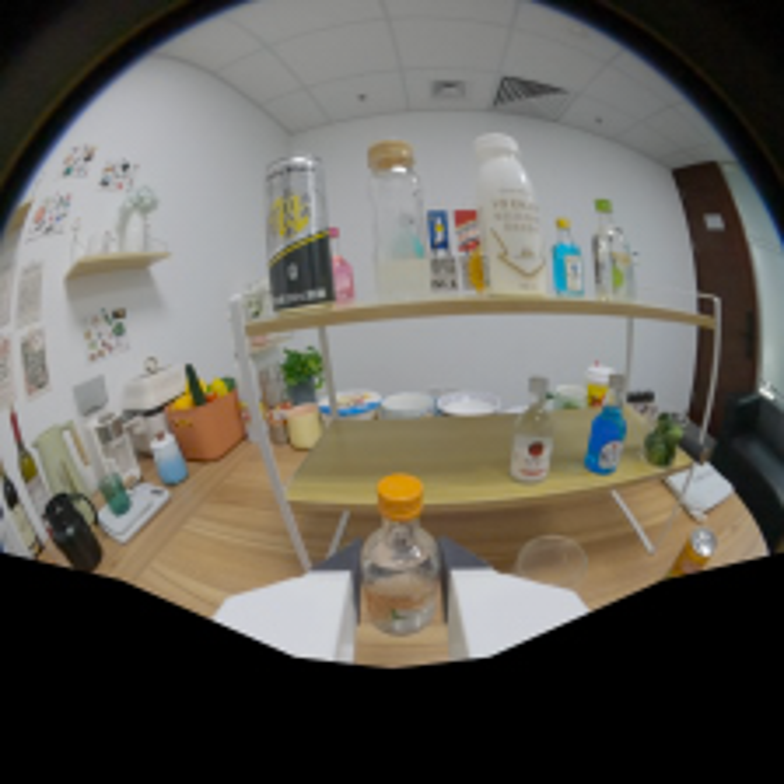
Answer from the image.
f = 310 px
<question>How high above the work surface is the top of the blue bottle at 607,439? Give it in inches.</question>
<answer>It reaches 10.0 inches.</answer>
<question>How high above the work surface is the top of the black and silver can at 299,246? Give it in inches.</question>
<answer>It reaches 18.1 inches.</answer>
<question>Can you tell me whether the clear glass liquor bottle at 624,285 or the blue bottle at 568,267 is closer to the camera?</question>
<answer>It's the clear glass liquor bottle.</answer>
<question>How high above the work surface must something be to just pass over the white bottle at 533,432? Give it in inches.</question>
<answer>Its top is 9.1 inches up.</answer>
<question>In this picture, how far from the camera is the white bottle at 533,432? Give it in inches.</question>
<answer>About 9.6 inches from the camera.</answer>
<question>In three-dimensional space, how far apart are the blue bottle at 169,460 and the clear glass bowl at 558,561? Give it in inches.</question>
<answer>approx 28.8 inches</answer>
